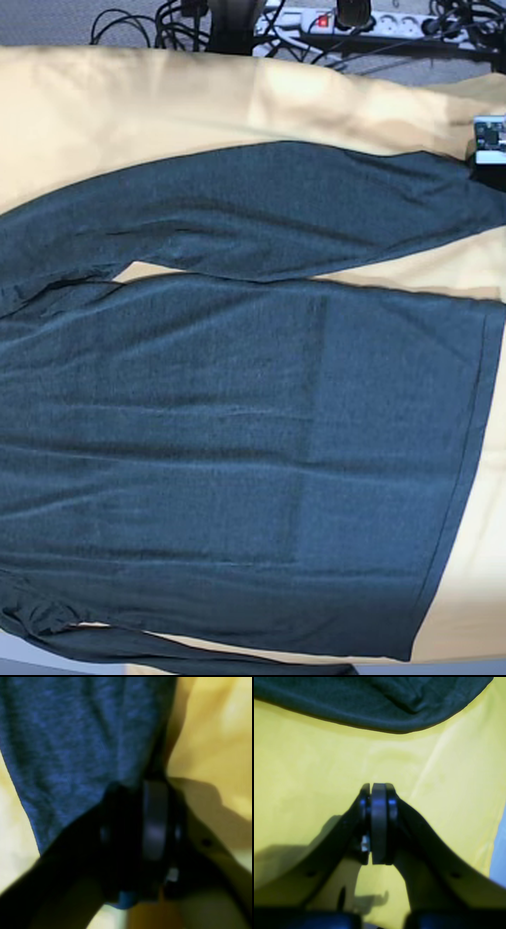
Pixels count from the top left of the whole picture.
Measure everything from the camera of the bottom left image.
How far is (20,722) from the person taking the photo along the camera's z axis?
129 mm

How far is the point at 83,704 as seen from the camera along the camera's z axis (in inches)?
4.59

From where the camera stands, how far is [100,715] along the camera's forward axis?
0.115 m

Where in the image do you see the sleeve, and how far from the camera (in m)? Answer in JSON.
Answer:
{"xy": [71, 723], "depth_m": 0.121}

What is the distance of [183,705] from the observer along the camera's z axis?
102 millimetres

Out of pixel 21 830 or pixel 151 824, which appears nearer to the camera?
pixel 151 824

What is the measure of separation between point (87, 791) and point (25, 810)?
36 millimetres

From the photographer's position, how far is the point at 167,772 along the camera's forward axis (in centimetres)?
10.7

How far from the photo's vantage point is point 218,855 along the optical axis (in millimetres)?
74

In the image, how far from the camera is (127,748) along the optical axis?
0.103 m

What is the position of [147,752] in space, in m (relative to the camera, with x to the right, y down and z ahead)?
(0.008, -0.018, 0.103)

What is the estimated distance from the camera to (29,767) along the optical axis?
0.134 m

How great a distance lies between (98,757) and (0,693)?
5.3cm

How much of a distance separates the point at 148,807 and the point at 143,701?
1.57 inches

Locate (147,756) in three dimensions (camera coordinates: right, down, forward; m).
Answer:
(0.008, -0.017, 0.103)

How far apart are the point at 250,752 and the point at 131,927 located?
0.305 ft

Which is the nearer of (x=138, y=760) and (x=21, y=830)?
(x=138, y=760)

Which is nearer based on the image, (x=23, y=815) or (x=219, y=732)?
(x=219, y=732)
